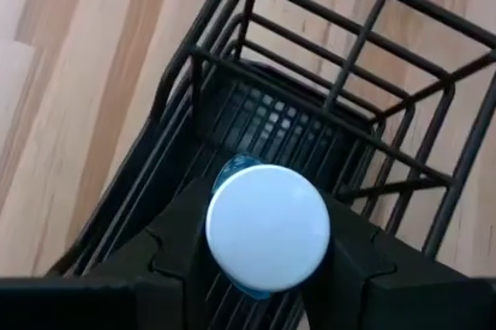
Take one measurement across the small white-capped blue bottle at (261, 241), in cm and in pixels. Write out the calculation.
Real size ≈ 2.4 cm
Edge pixels: (245, 292), (286, 168)
Size in pixels = √((286 - 245)² + (292 - 168)²) = 131 px
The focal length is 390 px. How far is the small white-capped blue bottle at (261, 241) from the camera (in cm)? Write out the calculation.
Distance = focal length × real size / size in pixels = 390 × 2.4 / 131 = 7.1 cm
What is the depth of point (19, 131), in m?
0.183
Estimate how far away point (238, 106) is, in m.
0.173
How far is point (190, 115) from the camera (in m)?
0.171
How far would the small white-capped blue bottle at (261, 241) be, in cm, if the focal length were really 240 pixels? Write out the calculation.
Distance = focal length × real size / size in pixels = 240 × 2.4 / 131 = 4.4 cm
